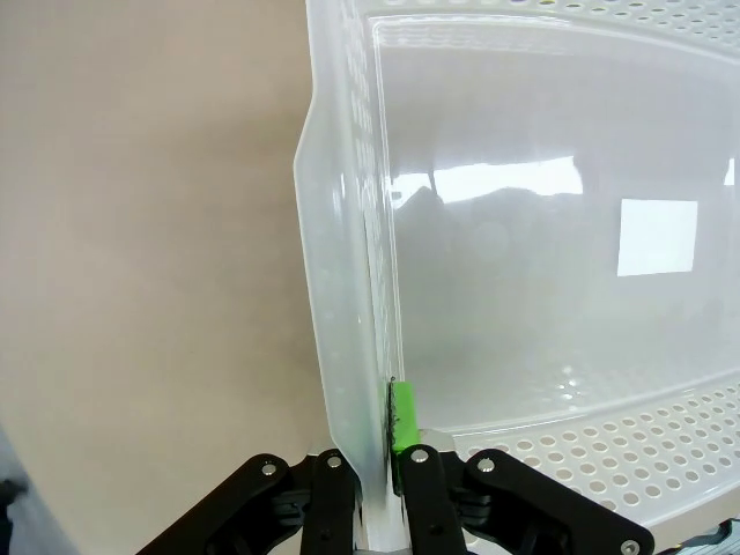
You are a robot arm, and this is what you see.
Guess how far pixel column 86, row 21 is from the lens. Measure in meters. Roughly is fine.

approx. 0.14 m

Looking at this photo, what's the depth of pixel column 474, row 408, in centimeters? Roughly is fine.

approx. 19 cm

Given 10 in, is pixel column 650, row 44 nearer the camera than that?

yes

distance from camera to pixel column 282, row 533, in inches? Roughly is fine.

approx. 4 in

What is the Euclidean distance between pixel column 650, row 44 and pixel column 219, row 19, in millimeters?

approx. 198 mm

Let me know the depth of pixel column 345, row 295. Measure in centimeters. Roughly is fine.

approx. 10 cm

